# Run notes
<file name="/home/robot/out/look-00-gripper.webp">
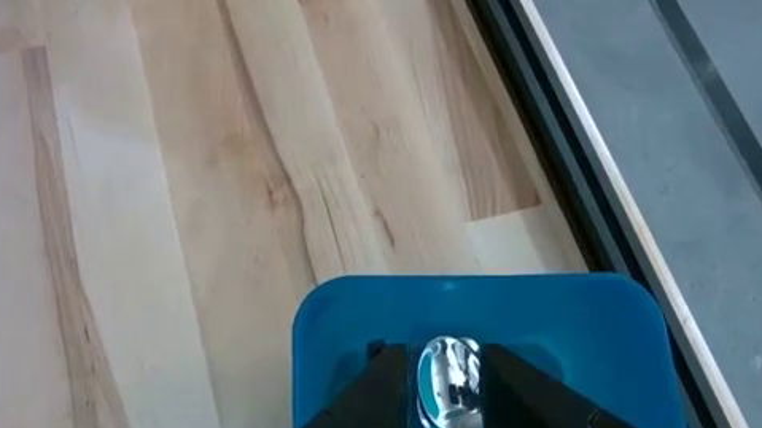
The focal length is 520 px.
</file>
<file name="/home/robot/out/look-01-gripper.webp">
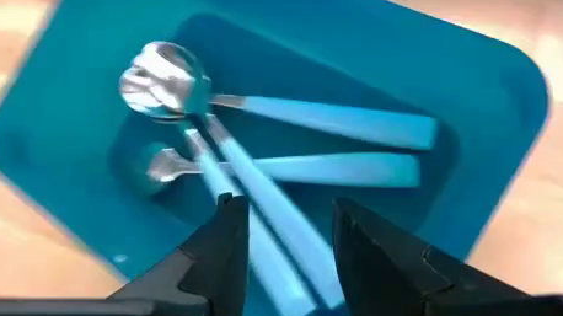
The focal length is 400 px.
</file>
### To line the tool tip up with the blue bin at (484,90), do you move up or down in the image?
up

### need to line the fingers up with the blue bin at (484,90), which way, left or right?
right

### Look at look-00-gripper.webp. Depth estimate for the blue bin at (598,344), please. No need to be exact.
0.19 m

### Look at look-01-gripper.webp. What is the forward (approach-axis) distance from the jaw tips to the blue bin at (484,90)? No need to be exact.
0.04 m

